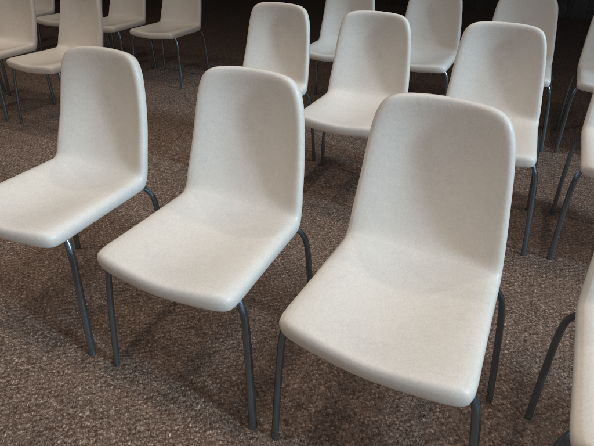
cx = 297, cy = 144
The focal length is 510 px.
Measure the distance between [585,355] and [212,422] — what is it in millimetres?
998

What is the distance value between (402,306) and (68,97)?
1428 mm

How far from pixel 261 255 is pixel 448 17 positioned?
277 centimetres

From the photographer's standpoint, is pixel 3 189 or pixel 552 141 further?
pixel 552 141

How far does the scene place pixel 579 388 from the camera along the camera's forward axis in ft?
3.33

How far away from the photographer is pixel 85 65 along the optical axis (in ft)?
6.13

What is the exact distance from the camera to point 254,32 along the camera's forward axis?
9.66 feet

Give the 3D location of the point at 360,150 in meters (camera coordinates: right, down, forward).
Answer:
(0.40, 0.04, 3.20)

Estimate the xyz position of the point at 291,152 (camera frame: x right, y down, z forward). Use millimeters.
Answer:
(-17, 25, 1558)

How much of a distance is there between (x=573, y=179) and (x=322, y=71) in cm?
308

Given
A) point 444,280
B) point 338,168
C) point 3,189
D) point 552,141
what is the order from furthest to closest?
1. point 552,141
2. point 338,168
3. point 3,189
4. point 444,280

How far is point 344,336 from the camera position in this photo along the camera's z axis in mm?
1145

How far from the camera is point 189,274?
134cm

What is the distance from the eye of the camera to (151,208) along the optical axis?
8.33 feet

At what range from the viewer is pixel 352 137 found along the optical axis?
338cm

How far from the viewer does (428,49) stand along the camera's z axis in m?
3.68

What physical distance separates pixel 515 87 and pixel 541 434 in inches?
58.3

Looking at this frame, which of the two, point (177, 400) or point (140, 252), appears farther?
point (177, 400)

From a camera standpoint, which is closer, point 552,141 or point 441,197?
point 441,197

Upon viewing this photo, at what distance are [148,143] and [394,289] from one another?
2340mm

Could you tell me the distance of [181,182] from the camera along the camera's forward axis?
2794mm

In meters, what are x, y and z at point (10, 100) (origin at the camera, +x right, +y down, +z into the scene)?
(-2.27, -0.34, 4.02)

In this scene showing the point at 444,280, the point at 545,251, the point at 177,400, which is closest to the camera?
the point at 444,280
